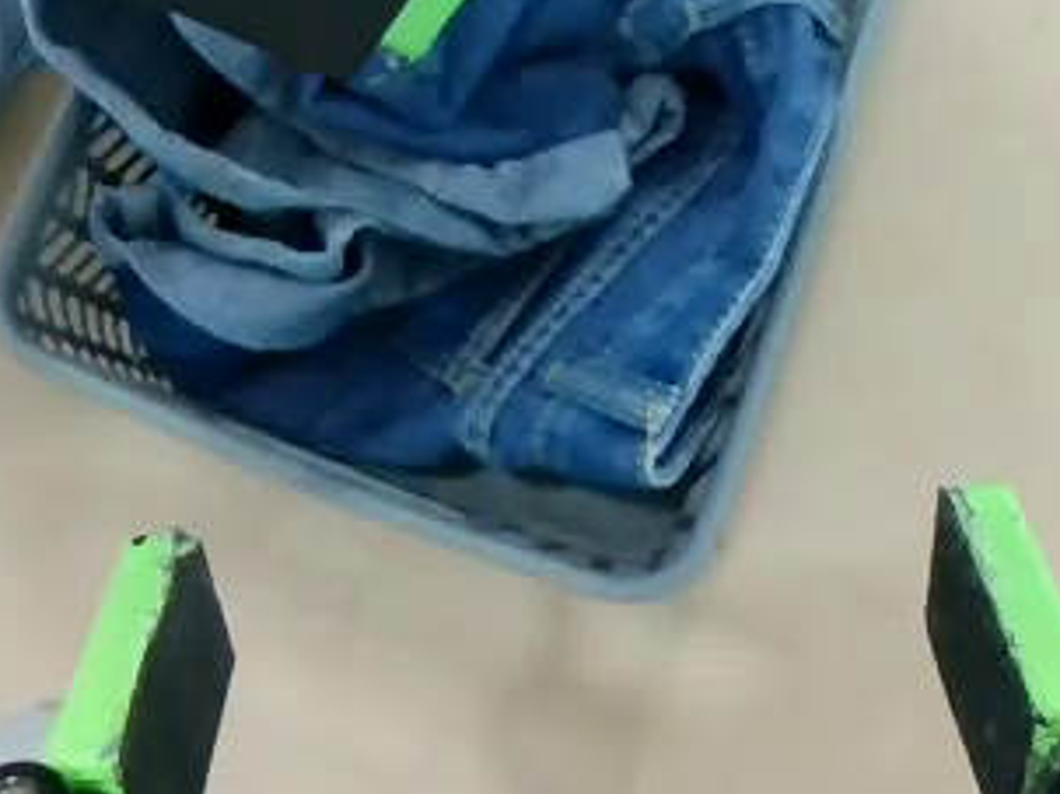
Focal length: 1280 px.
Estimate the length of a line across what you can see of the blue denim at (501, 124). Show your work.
Physical size ≈ 20.6 cm
Edges: (82, 89), (821, 151)
Apparent size = sqrt((821 - 82)^2 + (151 - 89)^2) = 742 px
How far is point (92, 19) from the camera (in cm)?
34.6
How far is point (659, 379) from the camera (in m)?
0.32
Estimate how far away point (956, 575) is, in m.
0.12
